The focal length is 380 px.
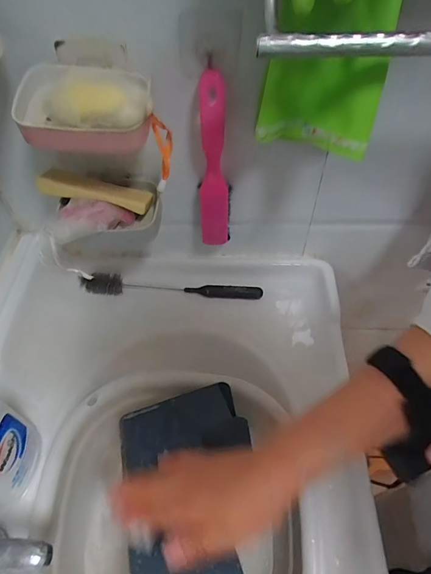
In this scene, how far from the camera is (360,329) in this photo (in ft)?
2.788

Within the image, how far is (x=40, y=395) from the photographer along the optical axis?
51.5 cm

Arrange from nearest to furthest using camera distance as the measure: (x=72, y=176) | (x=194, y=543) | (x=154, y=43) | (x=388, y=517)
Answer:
(x=194, y=543)
(x=154, y=43)
(x=72, y=176)
(x=388, y=517)

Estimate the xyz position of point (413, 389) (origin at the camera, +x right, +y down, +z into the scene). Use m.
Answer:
(0.159, 0.082, 0.308)

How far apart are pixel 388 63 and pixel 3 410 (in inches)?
19.56

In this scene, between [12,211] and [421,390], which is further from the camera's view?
[12,211]

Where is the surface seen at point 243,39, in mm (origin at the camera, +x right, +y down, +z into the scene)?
(26, -226, 349)

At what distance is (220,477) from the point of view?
0.315 meters

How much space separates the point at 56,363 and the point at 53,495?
0.168 m

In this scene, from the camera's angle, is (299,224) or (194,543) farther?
(299,224)

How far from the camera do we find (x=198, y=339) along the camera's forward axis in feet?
1.918

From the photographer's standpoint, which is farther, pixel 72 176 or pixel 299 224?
pixel 299 224

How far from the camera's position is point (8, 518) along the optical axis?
1.456 feet

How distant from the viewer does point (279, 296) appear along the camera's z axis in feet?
1.998

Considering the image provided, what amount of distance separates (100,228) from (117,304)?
0.626ft

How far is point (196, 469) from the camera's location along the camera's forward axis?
33.1 centimetres

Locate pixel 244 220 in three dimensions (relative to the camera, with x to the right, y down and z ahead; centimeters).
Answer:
(4.3, -9.9, 57.2)

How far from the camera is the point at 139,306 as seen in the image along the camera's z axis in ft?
2.003

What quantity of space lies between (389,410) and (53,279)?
49.8 centimetres

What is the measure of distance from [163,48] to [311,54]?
17.6 centimetres

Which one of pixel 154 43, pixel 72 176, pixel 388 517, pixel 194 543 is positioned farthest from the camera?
pixel 388 517

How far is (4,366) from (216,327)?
29.4 cm

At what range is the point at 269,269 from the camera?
24.85 inches
